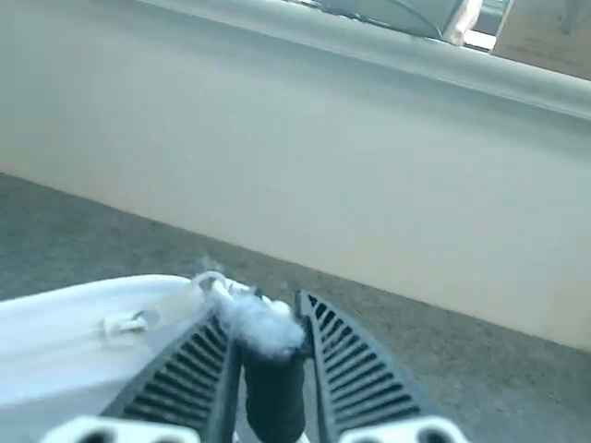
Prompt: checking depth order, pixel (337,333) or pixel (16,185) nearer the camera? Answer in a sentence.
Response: That would be pixel (337,333).

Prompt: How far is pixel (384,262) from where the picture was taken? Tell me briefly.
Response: Somewhere near 498 mm.

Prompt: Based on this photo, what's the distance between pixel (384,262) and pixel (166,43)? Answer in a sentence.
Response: They're about 334 mm apart.

